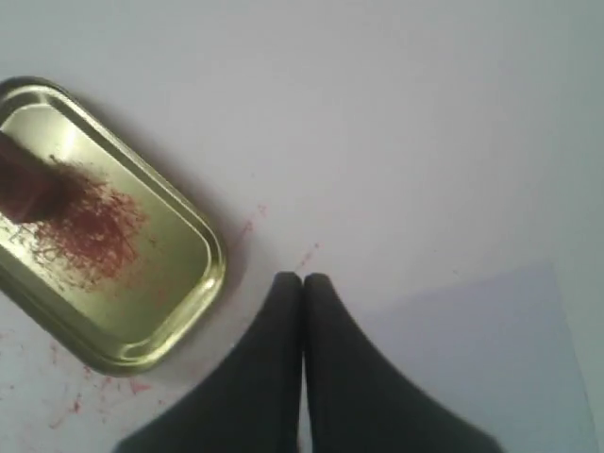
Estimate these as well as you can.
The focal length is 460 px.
Operator: What depth would a depth sensor at the camera report for pixel (352, 143)? Answer in inches. No need to be exact. Use a full sentence.
Robot: From the lens, pixel (352, 143) is about 9 inches away.
Operator: So how far away from us is pixel (113, 397) in this picture? Answer in inches. No need to be exact. Use a full sentence.
Robot: The camera sees pixel (113, 397) at a depth of 8 inches.
Operator: how far is it pixel (37, 339) to pixel (99, 189)
Answer in inches. No need to be exact. Use a full sentence.
Robot: Going straight from pixel (37, 339) to pixel (99, 189) covers 3 inches.
Operator: what's the real distance pixel (177, 303) to pixel (352, 143)
Answer in inches. No need to be exact. Use a full sentence.
Robot: The real-world distance between pixel (177, 303) and pixel (352, 143) is approximately 4 inches.
